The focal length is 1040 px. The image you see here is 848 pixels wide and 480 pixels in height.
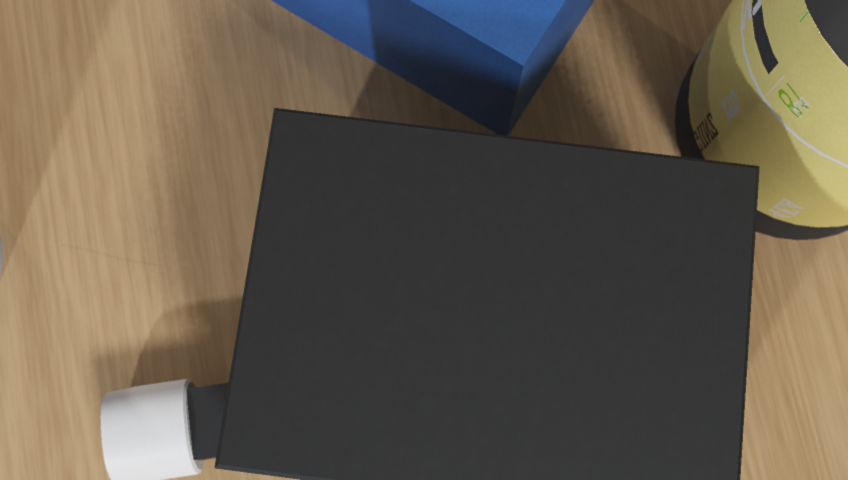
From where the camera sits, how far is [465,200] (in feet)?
0.635

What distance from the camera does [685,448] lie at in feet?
0.603

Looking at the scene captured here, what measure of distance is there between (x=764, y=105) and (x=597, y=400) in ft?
0.229

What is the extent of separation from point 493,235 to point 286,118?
0.045m

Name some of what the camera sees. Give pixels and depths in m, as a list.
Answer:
- box (489, 309): 0.189 m

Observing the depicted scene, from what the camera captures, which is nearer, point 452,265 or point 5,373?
point 452,265

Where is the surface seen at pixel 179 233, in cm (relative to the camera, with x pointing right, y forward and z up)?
(-6.1, 26.1, 0.2)

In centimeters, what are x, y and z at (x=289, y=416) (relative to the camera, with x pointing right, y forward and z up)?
(-2.4, 18.5, -3.1)

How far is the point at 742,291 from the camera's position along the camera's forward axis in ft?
0.622

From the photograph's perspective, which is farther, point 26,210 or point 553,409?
point 26,210

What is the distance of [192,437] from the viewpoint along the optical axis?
234 mm

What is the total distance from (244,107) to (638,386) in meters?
0.132

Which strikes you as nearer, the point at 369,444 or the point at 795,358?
the point at 369,444

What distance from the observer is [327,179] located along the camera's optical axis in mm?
195

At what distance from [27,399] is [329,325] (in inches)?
4.10

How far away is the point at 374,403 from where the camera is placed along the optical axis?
0.186 m

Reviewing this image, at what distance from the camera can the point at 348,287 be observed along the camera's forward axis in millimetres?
190

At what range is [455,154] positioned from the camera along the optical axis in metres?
0.195
